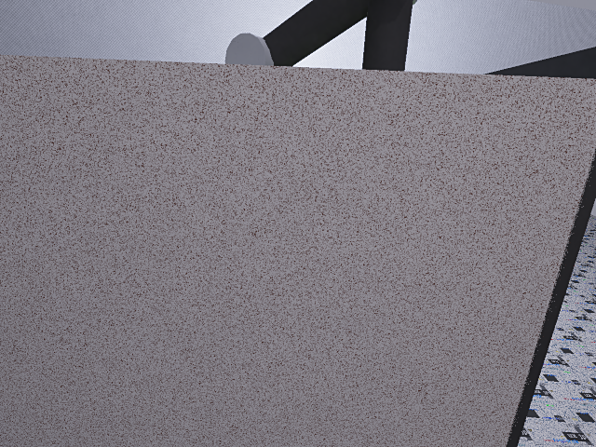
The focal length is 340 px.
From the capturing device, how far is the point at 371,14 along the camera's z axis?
1.708 ft

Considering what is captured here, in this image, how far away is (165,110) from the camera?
0.462 m

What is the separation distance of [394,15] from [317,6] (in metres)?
0.124

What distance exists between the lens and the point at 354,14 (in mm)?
537

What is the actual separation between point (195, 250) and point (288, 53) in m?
0.369

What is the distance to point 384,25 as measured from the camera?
1.674 ft

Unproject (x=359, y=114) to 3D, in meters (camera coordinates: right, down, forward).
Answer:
(0.081, -0.144, 0.451)

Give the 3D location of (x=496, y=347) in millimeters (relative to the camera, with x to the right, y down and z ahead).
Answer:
(317, 198, 546)

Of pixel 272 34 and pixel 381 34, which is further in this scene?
pixel 272 34

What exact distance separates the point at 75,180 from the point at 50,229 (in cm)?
9.5

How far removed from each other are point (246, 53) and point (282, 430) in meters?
0.675

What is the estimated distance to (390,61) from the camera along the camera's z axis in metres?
0.523

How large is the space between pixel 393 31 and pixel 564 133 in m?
0.274

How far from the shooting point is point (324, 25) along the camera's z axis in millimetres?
552

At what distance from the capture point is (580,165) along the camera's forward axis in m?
0.456

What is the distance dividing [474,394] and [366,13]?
64.7 centimetres

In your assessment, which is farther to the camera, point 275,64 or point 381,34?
point 275,64

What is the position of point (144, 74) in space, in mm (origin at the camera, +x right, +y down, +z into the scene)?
(-201, -196, 450)

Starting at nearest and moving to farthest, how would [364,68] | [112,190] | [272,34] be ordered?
[112,190], [364,68], [272,34]

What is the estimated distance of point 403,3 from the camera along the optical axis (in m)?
0.501

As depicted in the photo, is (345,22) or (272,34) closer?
(345,22)

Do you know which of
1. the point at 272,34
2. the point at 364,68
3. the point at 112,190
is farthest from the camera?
the point at 272,34

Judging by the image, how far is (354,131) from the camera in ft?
1.502
